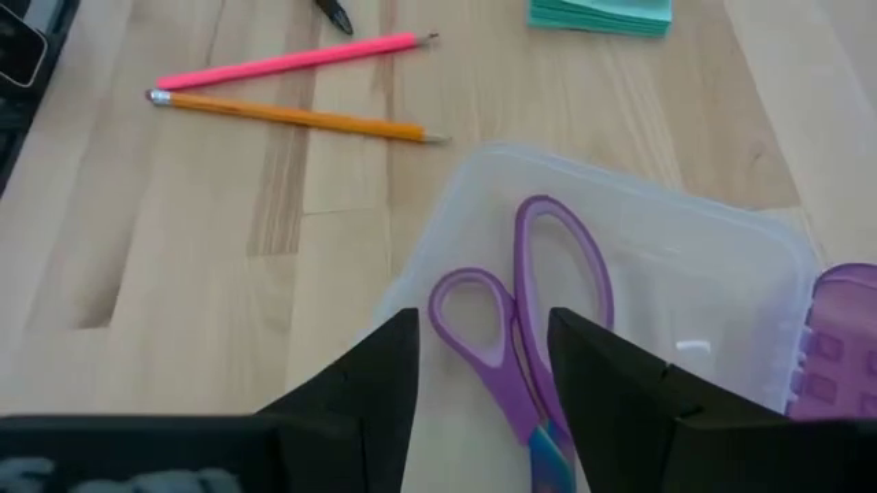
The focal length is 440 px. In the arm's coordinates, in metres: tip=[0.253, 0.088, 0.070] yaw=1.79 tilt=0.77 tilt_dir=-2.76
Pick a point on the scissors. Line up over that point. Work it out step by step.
Scissors: at (530, 408)
Going straight down, the gripper lands at: (496, 367)
Error right in the image ≈ 0.013 m
Error up in the image ≈ -0.015 m
Image right, in the arm's axes = (cos(yaw), sin(yaw)) = (cos(1.79), sin(1.79)) = (-0.217, 0.976)
Image up, in the arm's axes = (-sin(yaw), cos(yaw)) = (-0.976, -0.217)
Move = error right × image right + error up × image up = 0.013 × (-0.217, 0.976) + (-0.015) × (-0.976, -0.217) = (0.012, 0.016) m
Target = tip + move = (0.253, 0.088) + (0.012, 0.016) = (0.265, 0.104) m
Distance to move = √(0.012² + 0.016²) = 0.02000 m
Lined up already (within 0.02 m)? 0.02000 ≥ 0.02, so no
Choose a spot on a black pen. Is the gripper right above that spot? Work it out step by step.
Black pen: at (343, 22)
Going straight down, the gripper lands at: (496, 367)
Error right in the image ≈ -0.085 m
Error up in the image ≈ 0.208 m
Image right, in the arm's axes = (cos(yaw), sin(yaw)) = (cos(1.79), sin(1.79)) = (-0.217, 0.976)
Image up, in the arm's axes = (-sin(yaw), cos(yaw)) = (-0.976, -0.217)
Move = error right × image right + error up × image up = -0.085 × (-0.217, 0.976) + 0.208 × (-0.976, -0.217) = (-0.185, -0.128) m
Target = tip + move = (0.253, 0.088) + (-0.185, -0.128) = (0.068, -0.040) m
Distance to move = √((-0.185)² + (-0.128)²) = 0.225 m
Lined up (within 0.02 m)? 0.225 ≥ 0.02, so no
